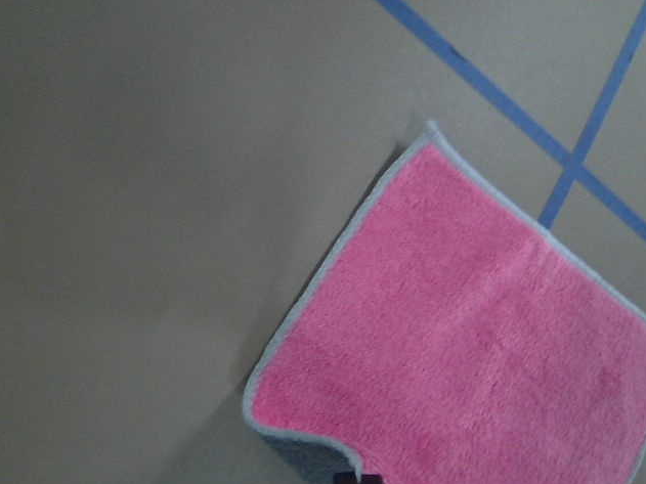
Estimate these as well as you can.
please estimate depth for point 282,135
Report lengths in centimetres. 22.6 centimeters
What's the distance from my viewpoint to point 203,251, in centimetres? 21.5 centimeters
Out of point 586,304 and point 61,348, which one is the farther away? point 586,304
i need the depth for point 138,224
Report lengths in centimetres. 20.6 centimeters
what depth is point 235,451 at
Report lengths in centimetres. 21.9 centimeters
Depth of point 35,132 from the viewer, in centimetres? 19.4 centimeters
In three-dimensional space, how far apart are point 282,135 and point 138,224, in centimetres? 7.7 centimeters
